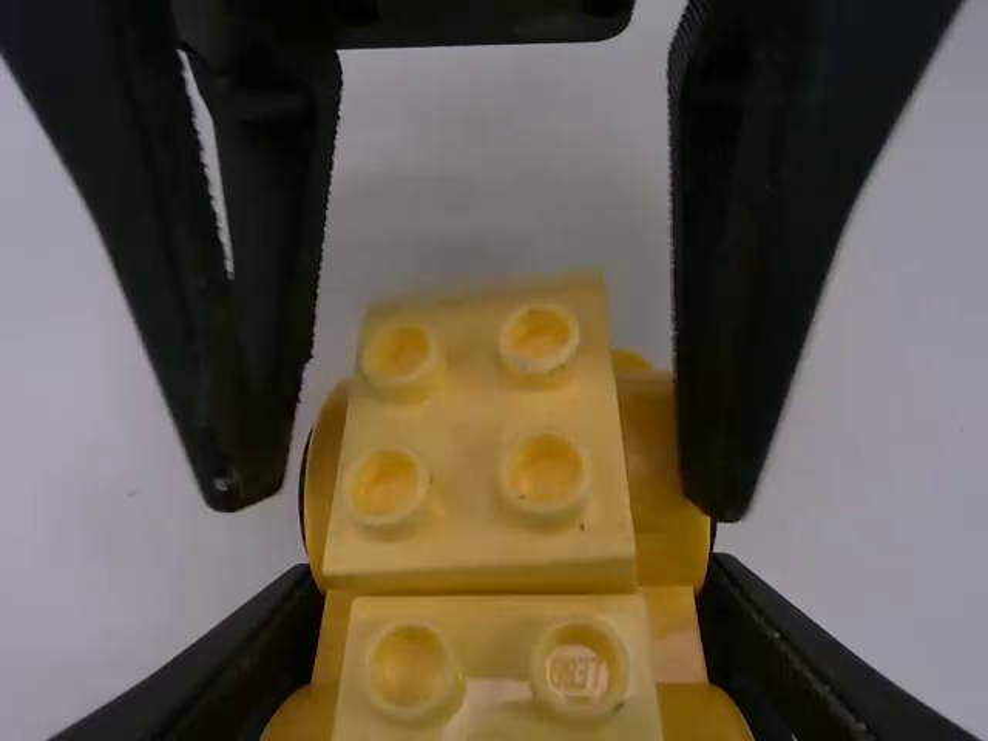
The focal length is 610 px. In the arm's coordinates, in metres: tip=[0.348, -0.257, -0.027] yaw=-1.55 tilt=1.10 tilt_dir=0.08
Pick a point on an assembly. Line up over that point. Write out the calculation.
Assembly: at (487, 439)
Where the gripper would land: (510, 595)
Gap right in the image ≈ 0.001 m
Gap up in the image ≈ 0.007 m
Image right, in the arm's axes = (cos(yaw), sin(yaw)) = (cos(-1.55), sin(-1.55)) = (0.021, -1.000)
Image up, in the arm's axes = (-sin(yaw), cos(yaw)) = (1.000, 0.021)
Move = gap right × image right + gap up × image up = 0.001 × (0.021, -1.000) + 0.007 × (1.000, 0.021) = (0.007, -0.001) m
New position = tip + move = (0.348, -0.257) + (0.007, -0.001) = (0.355, -0.258) m
Distance to move = √(0.007² + (-0.001)²) = 0.007 m
Lined up already (within 0.02 m)? 0.007 < 0.02, so yes
